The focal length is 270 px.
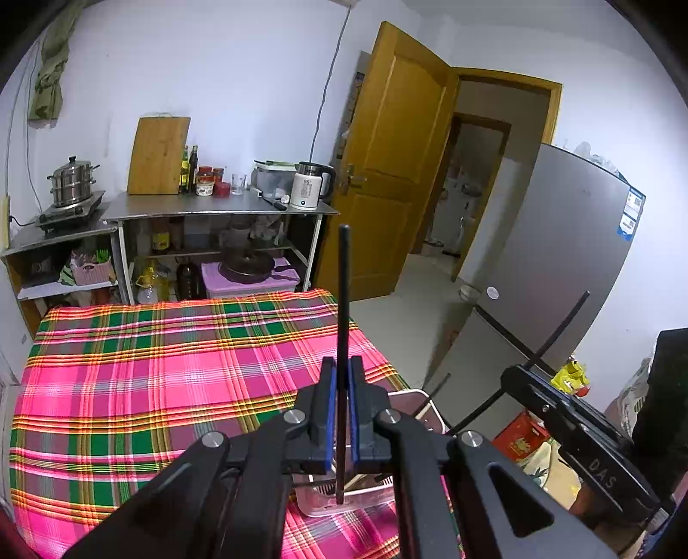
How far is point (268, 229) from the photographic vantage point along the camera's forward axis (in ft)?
5.019

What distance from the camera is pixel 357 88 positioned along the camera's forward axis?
4.528 ft

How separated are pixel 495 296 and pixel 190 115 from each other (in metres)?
1.741

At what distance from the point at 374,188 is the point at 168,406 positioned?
154.0 centimetres

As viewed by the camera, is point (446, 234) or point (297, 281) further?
point (446, 234)

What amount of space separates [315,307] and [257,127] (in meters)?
1.257

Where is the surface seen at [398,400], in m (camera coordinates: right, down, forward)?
(0.067, 0.119, 0.282)

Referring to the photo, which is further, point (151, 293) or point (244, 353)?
point (151, 293)

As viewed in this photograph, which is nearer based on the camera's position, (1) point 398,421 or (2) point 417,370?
(1) point 398,421

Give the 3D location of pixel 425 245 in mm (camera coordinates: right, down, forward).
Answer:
(1183, -687, 3469)

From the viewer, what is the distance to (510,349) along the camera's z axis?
908mm

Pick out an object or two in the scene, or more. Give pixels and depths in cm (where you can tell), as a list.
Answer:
- plaid tablecloth (151, 366): 35.1 cm
- black chopstick (342, 300)
- pale utensil tray (412, 398): 28.7 cm

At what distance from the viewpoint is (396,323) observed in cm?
192.2

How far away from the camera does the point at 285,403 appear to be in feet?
1.258

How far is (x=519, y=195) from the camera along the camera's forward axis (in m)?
2.076

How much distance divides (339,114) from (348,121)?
3.40 inches

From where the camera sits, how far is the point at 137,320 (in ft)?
1.386

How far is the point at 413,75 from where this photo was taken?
114.5cm
